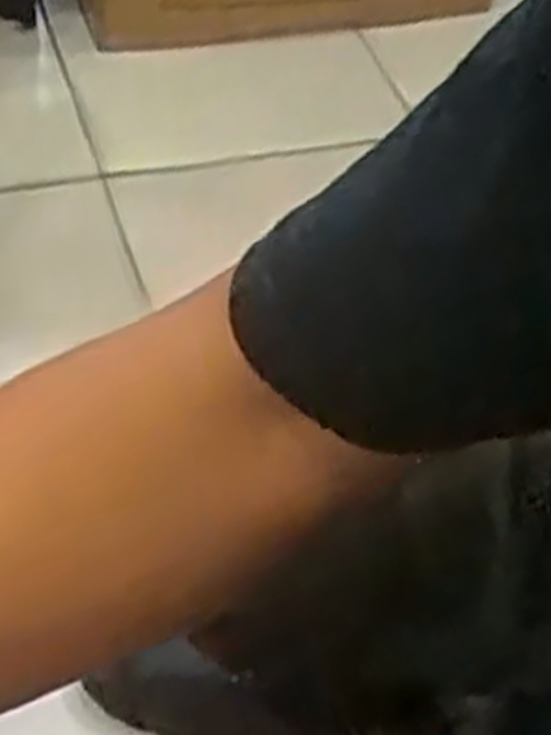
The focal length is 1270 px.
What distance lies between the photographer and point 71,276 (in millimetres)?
1515

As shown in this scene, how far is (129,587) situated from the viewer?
358 mm

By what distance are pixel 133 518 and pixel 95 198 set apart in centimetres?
117.2

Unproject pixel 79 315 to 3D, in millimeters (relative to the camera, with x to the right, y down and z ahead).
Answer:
(-237, -63, 1530)

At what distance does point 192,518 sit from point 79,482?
1.29 inches

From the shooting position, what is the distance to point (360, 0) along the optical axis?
164.0 cm

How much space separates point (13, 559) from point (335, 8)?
1379 millimetres

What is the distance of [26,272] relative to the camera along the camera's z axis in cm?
148.5

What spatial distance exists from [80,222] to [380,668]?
101.2cm

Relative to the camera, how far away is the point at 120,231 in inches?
60.22

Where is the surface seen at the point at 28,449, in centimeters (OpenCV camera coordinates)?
(-6.9, 2.2, 35.5)

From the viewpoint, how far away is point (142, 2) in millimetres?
1558

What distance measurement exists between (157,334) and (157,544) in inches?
2.27

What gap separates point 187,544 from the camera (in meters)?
0.36

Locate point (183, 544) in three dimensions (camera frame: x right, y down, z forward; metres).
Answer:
(-0.026, 0.048, 0.357)

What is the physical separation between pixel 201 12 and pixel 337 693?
115.5cm

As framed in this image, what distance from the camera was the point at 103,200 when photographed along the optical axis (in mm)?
1493

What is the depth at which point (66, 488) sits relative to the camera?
35.5 centimetres
